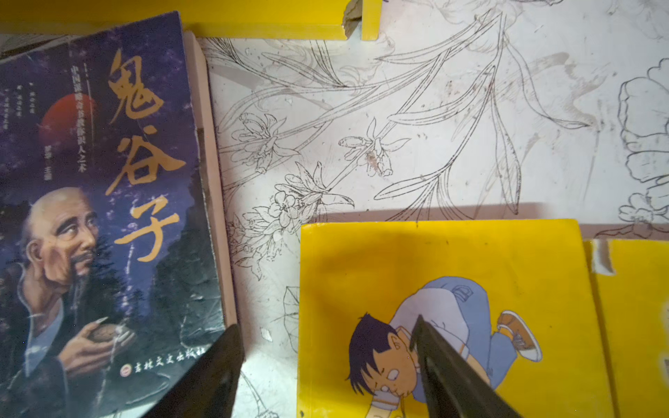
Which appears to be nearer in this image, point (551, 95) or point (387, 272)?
point (387, 272)

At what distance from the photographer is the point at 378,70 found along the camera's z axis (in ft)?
0.553

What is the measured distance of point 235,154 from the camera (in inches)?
6.64

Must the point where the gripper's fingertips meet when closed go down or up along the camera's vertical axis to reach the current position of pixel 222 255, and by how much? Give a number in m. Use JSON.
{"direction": "up", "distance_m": 0.021}

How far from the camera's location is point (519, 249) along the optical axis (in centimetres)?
12.1

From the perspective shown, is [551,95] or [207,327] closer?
[207,327]

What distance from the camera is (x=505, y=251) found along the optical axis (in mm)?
122

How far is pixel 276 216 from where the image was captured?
0.157 meters

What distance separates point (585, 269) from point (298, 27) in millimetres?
218

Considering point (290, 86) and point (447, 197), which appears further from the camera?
point (290, 86)

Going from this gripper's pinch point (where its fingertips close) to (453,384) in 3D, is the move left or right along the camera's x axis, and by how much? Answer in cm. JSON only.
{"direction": "right", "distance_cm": 3.8}

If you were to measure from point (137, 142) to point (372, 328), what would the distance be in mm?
172

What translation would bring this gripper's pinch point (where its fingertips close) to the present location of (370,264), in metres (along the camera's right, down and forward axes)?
(0.024, -0.019, 0.037)

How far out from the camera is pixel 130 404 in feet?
0.384

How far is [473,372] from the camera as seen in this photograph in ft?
0.225

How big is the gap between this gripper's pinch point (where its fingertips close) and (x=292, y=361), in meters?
0.063

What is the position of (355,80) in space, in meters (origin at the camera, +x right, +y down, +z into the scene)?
(0.019, -0.082, 0.169)

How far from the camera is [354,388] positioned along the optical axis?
0.403 feet

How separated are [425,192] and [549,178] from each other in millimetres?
74

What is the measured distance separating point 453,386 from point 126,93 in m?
0.215

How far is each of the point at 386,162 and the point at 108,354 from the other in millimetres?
185

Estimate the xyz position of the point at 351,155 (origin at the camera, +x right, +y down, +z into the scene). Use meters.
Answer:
(0.016, -0.030, 0.159)

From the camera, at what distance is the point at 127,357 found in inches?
4.81

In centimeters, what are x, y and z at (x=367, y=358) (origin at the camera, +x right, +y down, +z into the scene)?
(2.1, 7.7, 12.4)

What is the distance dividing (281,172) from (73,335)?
0.139 m
